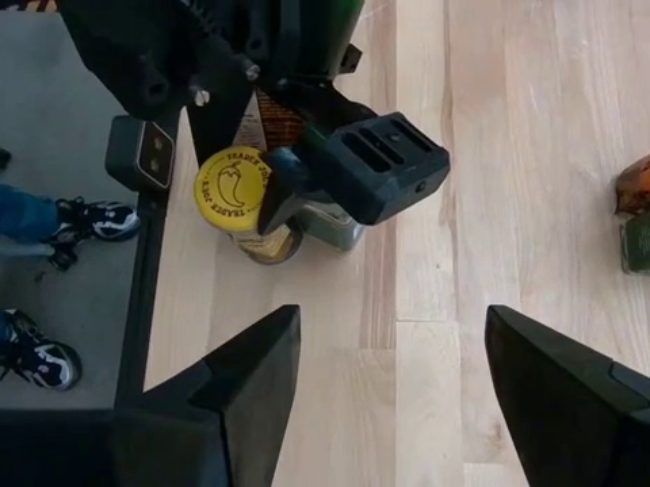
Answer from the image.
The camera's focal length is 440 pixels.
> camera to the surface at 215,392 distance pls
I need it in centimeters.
6.4
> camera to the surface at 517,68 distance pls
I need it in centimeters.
36.8
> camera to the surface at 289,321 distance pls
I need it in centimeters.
9.3
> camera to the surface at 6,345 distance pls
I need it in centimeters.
108.5
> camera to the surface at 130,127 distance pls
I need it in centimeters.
32.3
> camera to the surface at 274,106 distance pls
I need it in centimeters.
26.9
